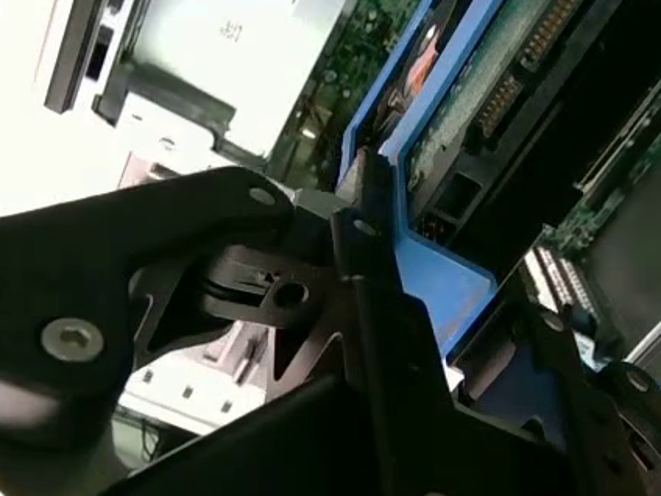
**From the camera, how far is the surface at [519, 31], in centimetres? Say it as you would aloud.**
twelve centimetres

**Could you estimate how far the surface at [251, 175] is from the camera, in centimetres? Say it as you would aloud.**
eleven centimetres

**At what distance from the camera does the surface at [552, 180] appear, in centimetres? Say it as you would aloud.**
thirteen centimetres

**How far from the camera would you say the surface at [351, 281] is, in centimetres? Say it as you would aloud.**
ten centimetres

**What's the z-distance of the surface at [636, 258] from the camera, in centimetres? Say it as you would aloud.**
forty centimetres

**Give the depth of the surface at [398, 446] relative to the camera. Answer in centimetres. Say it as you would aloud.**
seven centimetres

